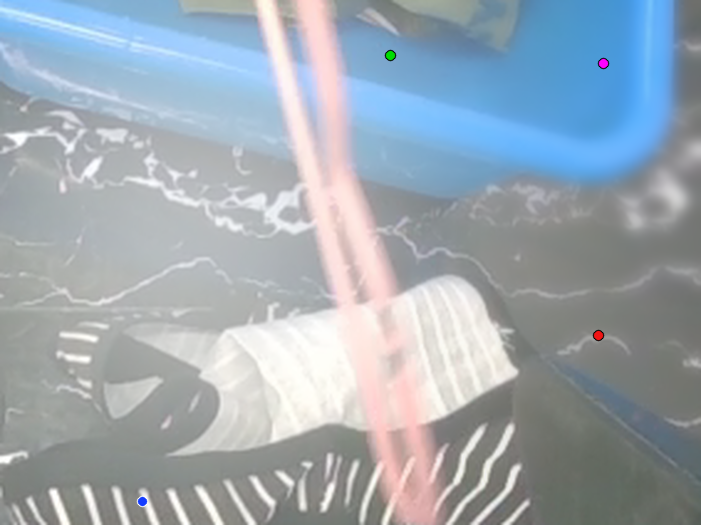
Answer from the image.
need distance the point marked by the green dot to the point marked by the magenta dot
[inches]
roughly 4.8 inches
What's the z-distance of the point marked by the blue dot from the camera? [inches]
roughly 11.9 inches
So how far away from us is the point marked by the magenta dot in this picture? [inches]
roughly 16.6 inches
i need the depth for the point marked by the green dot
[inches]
roughly 19.8 inches
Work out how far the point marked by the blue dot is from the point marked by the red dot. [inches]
roughly 11.0 inches
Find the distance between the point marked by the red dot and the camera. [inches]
roughly 19.8 inches
